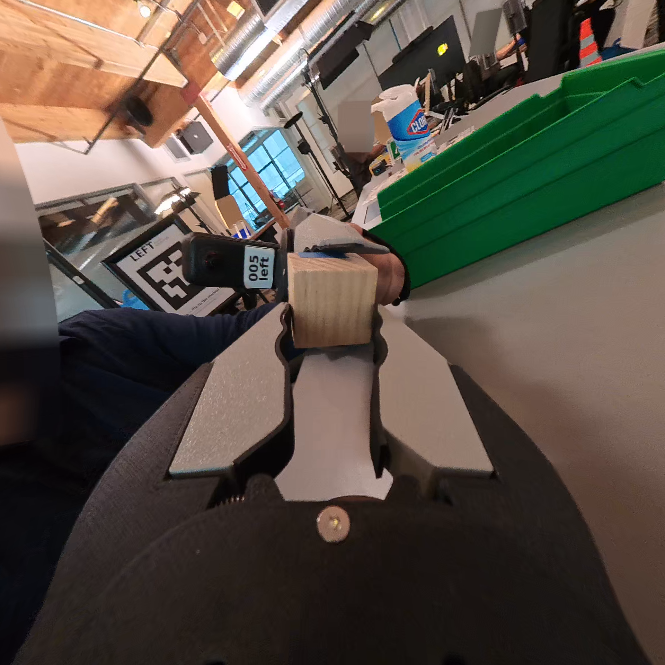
[INFO] point-to-point distance the marker sign at pixel 161,273–the surface at 289,322 (mm): 881
[INFO] the wipes canister at pixel 410,130 observed depth (mm): 667
[INFO] measured depth of the marker sign at pixel 161,273 (mm): 837
[INFO] the cube at pixel 331,306 observed depth (mm): 129
